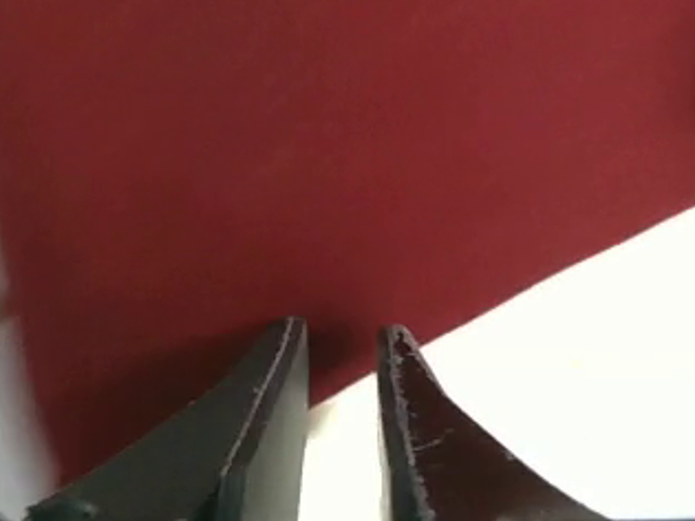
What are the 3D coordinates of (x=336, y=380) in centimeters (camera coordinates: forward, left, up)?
(17.6, 0.2, -2.4)

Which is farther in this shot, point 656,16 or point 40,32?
point 656,16

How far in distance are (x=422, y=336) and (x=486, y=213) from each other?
3.0 centimetres

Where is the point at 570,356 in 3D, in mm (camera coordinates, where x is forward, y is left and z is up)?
(221, -57, -24)

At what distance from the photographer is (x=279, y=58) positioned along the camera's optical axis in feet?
0.504

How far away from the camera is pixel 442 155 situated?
0.583 feet

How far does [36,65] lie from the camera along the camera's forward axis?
0.133 meters

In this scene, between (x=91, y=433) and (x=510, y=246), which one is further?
(x=510, y=246)

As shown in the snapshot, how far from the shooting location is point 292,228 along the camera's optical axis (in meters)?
0.162

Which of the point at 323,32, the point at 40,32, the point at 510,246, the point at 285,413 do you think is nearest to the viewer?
the point at 285,413

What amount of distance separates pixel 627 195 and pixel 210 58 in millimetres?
118

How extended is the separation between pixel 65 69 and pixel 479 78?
0.280 ft

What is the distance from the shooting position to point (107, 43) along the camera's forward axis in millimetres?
137

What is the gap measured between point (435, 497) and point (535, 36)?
0.439 ft

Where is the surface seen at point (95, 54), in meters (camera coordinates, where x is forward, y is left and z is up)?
(0.137, 0.040, 0.033)

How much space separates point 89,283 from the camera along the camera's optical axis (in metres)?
0.145

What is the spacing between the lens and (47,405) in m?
0.147

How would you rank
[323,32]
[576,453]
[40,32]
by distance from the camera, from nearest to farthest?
1. [40,32]
2. [323,32]
3. [576,453]

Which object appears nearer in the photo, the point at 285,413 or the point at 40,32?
the point at 285,413

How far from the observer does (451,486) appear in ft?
0.266

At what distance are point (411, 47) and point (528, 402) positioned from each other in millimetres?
96

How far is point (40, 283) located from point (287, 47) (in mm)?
59

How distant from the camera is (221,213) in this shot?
154mm
